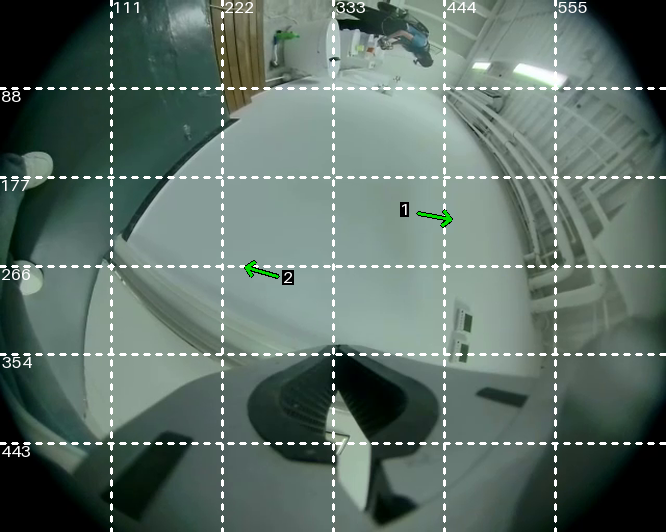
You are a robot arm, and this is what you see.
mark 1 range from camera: 66.6 centimeters
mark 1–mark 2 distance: 91.4 centimeters
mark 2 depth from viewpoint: 45.0 centimeters
